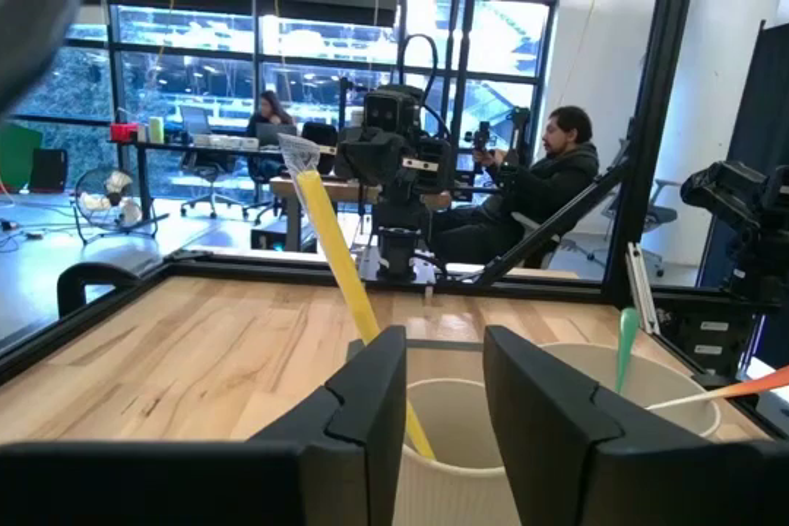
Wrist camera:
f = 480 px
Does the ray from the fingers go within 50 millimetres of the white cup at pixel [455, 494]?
Nope
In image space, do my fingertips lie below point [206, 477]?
Nope.
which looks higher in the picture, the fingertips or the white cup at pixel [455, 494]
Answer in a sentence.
In the picture, the fingertips appear higher than the white cup at pixel [455, 494].
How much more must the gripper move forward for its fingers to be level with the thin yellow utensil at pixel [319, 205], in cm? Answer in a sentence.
Projected onto the approach axis, the distance from the fingertips to the thin yellow utensil at pixel [319, 205] comes to 4.3 centimetres.
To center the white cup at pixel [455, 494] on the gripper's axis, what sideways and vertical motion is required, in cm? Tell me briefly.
Go 1.3 centimetres to the right and 12.1 centimetres down.
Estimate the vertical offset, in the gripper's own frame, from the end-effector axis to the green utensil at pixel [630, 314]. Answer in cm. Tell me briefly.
It's 14.3 centimetres down.
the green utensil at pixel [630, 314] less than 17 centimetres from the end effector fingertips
Nope
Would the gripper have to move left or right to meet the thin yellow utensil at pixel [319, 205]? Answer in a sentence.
The lateral correction needed for the thin yellow utensil at pixel [319, 205] is to the left.
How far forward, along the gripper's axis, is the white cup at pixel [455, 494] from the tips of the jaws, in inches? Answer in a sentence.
Only counting the approach direction, the white cup at pixel [455, 494] is forward of the fingertip plane by 3.0 inches.
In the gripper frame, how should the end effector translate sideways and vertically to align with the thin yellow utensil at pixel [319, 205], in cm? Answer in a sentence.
It's 3.6 centimetres to the left and 2.5 centimetres up in the gripper's frame.
